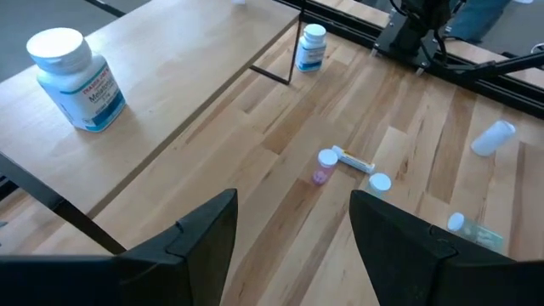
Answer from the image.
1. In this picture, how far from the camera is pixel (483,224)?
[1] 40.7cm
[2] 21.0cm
[1]
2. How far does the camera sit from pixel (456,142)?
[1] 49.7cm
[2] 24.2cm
[1]
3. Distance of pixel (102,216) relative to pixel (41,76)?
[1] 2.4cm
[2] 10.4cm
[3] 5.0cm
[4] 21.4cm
[4]
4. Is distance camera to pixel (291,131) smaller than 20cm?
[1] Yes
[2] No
[2]
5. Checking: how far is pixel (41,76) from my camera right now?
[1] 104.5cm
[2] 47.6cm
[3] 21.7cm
[3]
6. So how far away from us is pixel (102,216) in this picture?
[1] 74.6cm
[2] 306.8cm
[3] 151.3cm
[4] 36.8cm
[4]
